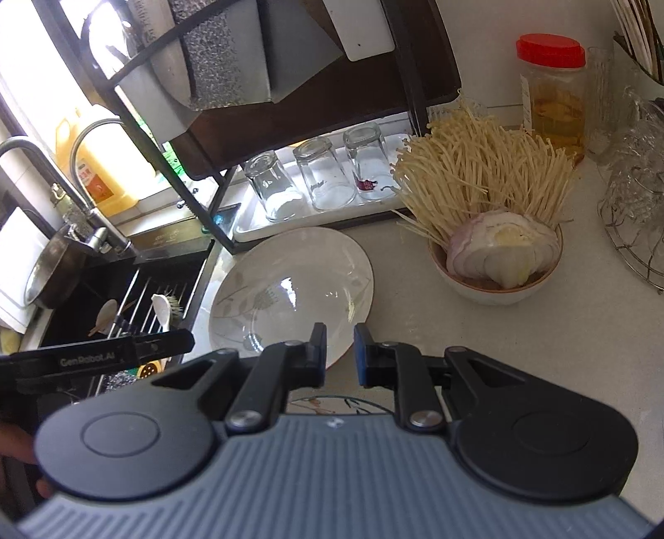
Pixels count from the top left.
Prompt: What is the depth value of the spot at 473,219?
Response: Somewhere near 200 millimetres.

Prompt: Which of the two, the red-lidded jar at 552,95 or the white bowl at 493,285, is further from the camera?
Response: The red-lidded jar is deeper.

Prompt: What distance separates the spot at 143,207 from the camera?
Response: That's 638 millimetres.

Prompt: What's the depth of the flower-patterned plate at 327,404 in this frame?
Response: That's 220 millimetres.

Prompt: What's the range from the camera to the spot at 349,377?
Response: Roughly 263 millimetres from the viewpoint.

